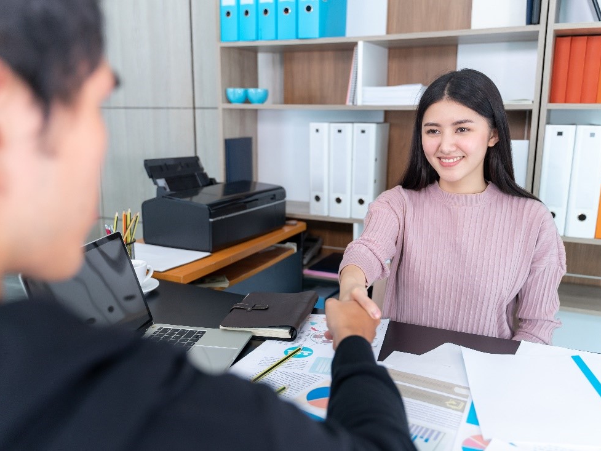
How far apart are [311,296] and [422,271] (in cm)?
47

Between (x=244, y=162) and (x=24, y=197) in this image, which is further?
(x=244, y=162)

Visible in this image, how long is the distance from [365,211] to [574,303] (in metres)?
0.96

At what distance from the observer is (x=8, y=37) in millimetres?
358

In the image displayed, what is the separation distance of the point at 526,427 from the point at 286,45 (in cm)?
219

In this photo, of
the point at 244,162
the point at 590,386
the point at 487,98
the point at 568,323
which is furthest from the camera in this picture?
the point at 244,162

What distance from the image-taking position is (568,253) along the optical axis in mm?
2574

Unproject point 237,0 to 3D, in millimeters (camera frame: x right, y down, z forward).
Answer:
(-301, -1080, 2628)

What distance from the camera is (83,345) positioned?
0.38 meters

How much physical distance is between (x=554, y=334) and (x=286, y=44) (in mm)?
1852

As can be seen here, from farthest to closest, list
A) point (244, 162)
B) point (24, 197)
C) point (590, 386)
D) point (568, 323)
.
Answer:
1. point (244, 162)
2. point (568, 323)
3. point (590, 386)
4. point (24, 197)

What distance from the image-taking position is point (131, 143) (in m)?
3.27

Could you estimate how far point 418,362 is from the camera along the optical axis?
3.58ft

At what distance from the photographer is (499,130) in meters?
1.66

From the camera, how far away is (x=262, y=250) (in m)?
2.67

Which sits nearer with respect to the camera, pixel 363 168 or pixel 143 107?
pixel 363 168

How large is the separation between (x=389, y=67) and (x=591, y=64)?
0.92 m

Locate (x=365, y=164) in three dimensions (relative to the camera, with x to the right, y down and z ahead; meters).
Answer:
(0.30, -0.28, 2.56)

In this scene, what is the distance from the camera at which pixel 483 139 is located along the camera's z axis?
1.65 metres

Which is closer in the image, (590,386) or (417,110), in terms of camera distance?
(590,386)

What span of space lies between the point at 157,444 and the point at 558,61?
2.27 meters

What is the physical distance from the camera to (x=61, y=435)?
37 cm

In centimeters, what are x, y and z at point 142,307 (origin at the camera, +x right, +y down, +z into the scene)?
(-38, 20, 131)
